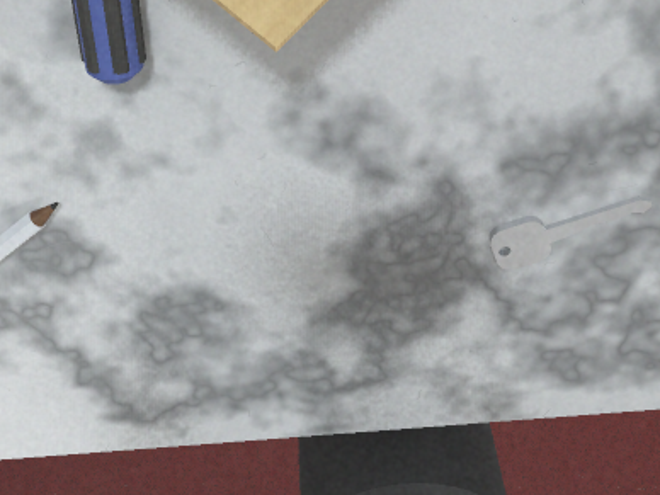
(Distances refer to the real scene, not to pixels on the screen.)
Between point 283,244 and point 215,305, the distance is four centimetres.
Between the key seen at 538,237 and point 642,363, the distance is eight centimetres.
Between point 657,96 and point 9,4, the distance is nineteen centimetres.
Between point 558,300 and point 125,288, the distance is fifteen centimetres.
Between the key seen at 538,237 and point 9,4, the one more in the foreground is point 9,4.
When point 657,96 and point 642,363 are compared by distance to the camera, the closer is point 657,96.
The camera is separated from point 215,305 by thirty-five centimetres.
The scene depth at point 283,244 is thirty-three centimetres.
